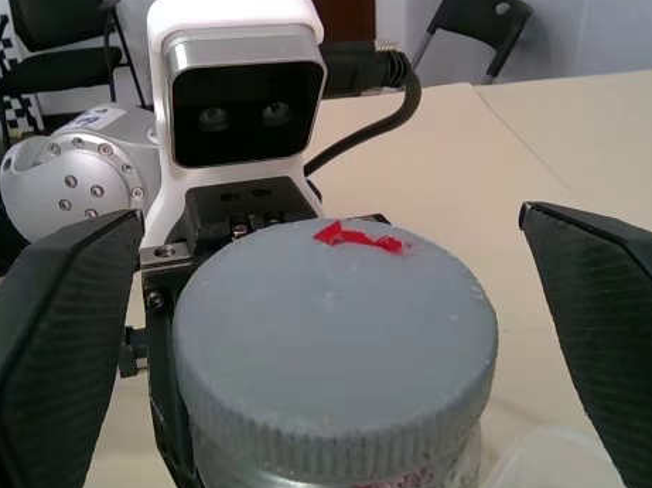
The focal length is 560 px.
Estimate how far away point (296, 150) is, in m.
0.180
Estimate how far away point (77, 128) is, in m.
0.240
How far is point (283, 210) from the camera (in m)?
0.171
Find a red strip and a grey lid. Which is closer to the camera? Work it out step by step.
Red strip: at (333, 234), depth: about 9.7 cm
Grey lid: at (335, 361), depth: about 7.5 cm
Compare the depths: 7.5 < 9.7
Closer: grey lid
